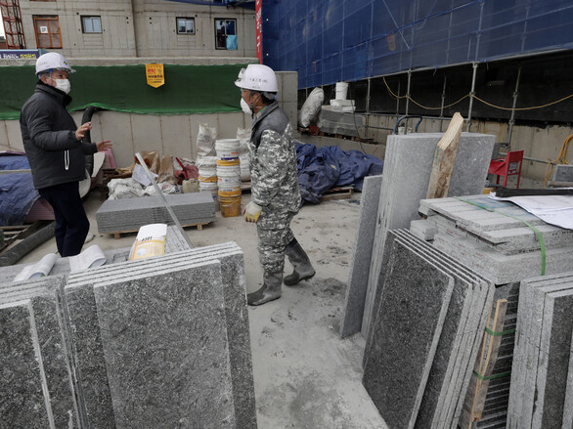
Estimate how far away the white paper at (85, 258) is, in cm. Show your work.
Opposite edges: (69, 265), (105, 255)
True size ≈ 19.2 cm
Apparent size = √((105 − 69)² + (265 − 255)²) = 37 px
Focal length ≈ 330 px
Distance = focal length × true size ÷ apparent size = 330 × 19.2 ÷ 37 = 171.2 cm
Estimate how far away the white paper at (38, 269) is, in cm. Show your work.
Opposite edges: (14, 281), (57, 256)
True size ≈ 24.5 cm
Apparent size = √((57 − 14)² + (281 − 256)²) = 50 px
Distance = focal length × true size ÷ apparent size = 330 × 24.5 ÷ 50 = 161.7 cm
